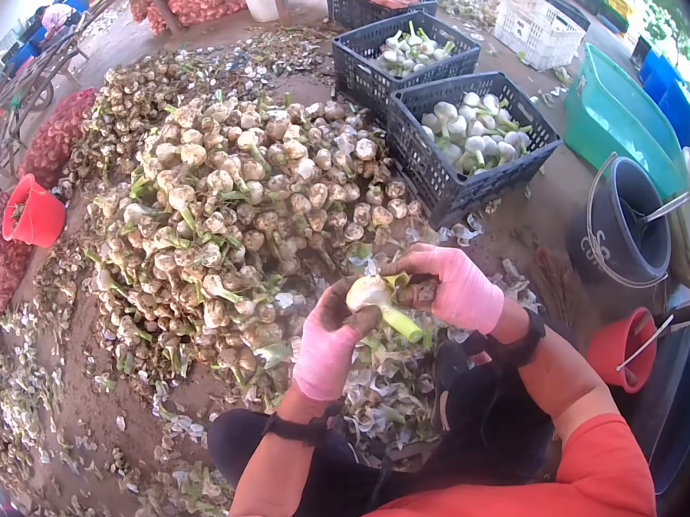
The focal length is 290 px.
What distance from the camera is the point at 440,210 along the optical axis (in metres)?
0.700

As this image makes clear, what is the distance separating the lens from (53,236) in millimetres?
741

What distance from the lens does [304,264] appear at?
74.5cm

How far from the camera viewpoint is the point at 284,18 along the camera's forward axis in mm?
990

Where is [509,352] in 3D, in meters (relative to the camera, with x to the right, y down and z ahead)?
(0.191, 0.107, 0.284)

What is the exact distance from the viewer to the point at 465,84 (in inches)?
26.59

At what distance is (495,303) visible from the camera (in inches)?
10.61

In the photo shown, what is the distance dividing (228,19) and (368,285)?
170.6 cm

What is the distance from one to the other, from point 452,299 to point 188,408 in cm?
74.0

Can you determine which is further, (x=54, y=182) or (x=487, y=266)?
(x=54, y=182)

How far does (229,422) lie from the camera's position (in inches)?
12.84

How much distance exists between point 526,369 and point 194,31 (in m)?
1.928

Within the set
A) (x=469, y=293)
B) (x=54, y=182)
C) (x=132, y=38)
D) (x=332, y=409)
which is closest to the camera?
(x=469, y=293)

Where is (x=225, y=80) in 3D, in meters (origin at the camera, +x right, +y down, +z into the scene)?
(-0.452, -0.714, 0.934)

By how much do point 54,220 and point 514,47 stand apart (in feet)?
7.335

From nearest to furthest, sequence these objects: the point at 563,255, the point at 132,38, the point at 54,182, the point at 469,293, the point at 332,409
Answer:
the point at 469,293 < the point at 332,409 < the point at 563,255 < the point at 54,182 < the point at 132,38

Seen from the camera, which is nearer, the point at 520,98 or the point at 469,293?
the point at 469,293

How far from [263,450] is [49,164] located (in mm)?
1468

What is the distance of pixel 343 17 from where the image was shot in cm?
97.2

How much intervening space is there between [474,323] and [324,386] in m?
0.166

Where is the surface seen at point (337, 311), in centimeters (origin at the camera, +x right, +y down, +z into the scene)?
(-0.9, 6.1, 33.5)

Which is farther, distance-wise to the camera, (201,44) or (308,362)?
(201,44)

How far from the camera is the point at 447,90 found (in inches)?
26.50
